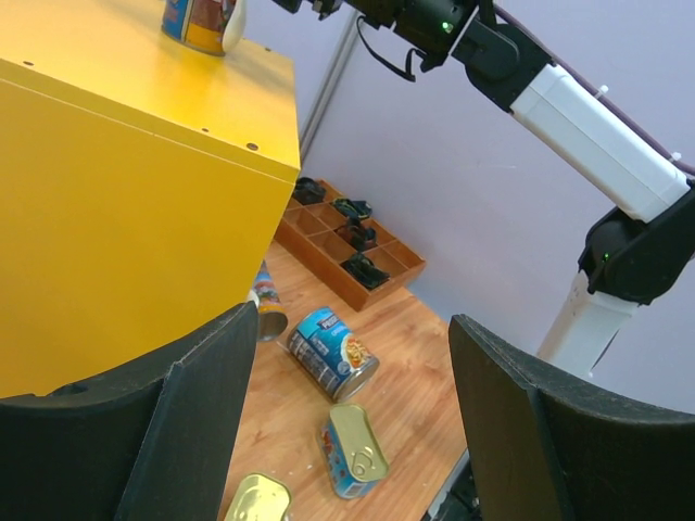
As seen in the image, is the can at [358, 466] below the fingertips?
yes

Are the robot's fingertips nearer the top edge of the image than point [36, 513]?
yes

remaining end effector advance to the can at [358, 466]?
5.3 centimeters

